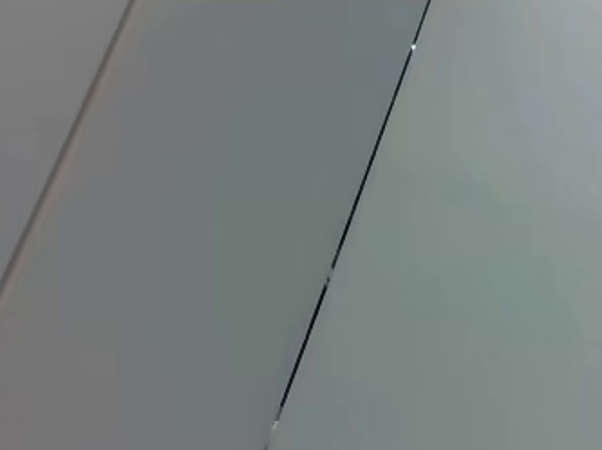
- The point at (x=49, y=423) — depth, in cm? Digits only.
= 61.8
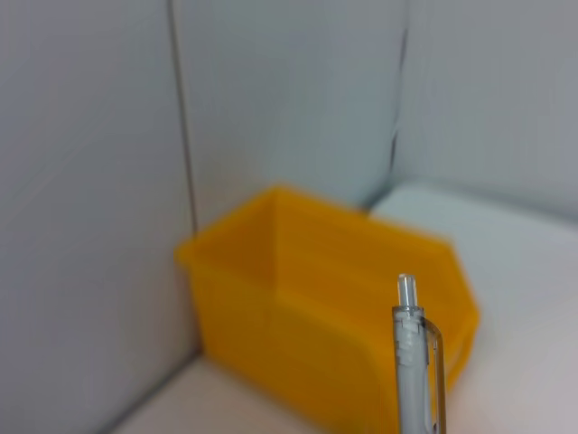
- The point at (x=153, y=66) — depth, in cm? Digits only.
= 38.8
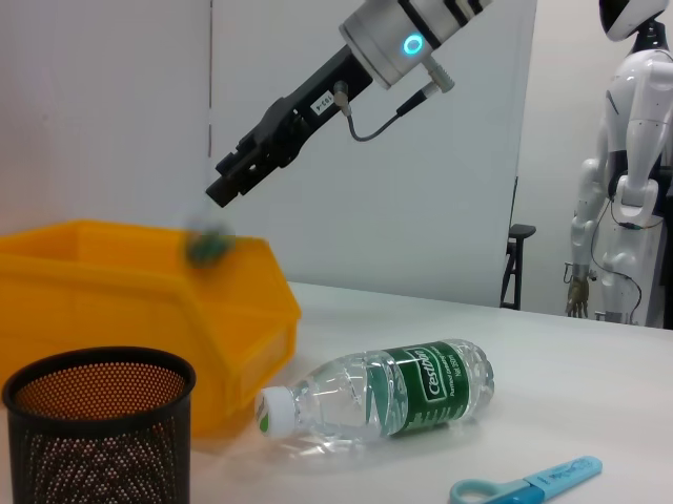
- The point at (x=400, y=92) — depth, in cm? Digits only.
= 79.7
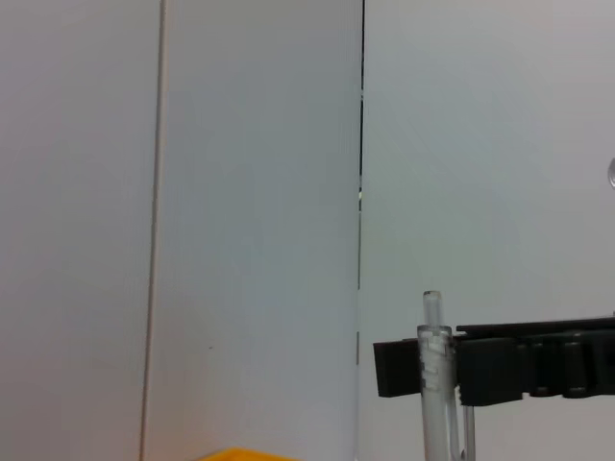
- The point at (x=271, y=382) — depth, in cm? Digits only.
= 60.2
